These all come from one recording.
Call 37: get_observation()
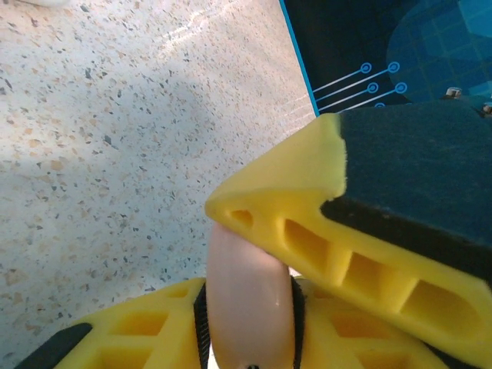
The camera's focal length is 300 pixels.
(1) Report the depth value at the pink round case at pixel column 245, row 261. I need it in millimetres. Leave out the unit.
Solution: 66
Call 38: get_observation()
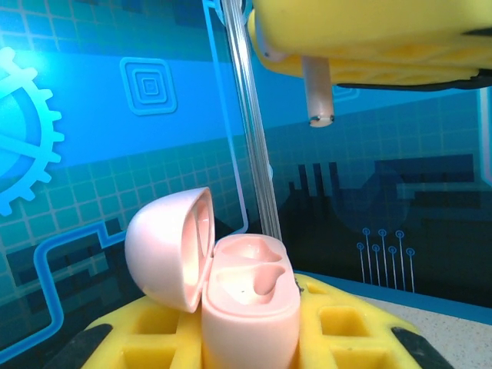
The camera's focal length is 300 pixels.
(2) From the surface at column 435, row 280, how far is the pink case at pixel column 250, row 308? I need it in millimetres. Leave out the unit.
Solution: 714
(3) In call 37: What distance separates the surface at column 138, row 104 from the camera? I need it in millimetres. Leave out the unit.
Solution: 155
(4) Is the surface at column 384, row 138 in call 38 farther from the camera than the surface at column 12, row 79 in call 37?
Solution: yes
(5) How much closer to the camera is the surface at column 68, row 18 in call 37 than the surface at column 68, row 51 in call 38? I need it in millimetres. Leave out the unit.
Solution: 379
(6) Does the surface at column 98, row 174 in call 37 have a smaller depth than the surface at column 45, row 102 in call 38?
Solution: yes
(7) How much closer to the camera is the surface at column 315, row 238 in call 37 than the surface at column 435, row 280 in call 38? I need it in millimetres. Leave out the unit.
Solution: 556
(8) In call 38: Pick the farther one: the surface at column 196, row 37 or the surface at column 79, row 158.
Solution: surface at column 196, row 37
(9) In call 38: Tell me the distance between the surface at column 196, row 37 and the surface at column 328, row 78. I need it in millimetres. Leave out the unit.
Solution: 736
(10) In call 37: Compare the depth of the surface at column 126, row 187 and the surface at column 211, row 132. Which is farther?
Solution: surface at column 211, row 132
